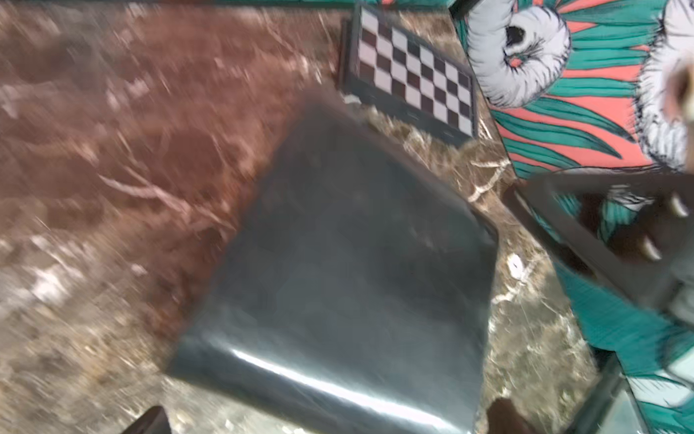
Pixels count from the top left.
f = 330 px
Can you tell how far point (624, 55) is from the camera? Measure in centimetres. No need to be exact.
58 cm

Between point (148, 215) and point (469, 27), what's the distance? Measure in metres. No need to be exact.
0.74 m

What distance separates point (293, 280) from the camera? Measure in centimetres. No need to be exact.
20 cm

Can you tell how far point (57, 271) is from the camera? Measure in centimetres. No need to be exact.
26 cm

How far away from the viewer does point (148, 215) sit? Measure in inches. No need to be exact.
12 in

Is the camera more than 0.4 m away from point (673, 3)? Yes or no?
yes

